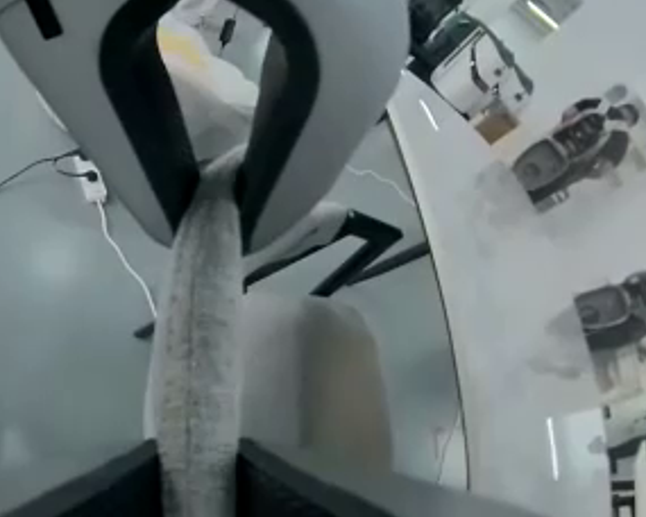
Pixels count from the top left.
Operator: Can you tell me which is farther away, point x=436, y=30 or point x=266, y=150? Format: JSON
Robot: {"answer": "point x=436, y=30"}
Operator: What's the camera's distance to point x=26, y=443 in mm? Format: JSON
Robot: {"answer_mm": 470}
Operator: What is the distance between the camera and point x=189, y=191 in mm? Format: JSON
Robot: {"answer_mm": 104}
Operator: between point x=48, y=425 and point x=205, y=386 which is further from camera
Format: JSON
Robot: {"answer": "point x=48, y=425"}
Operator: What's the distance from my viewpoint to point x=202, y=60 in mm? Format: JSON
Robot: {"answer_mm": 1024}
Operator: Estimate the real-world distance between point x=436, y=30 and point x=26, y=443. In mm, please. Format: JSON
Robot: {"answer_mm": 4207}
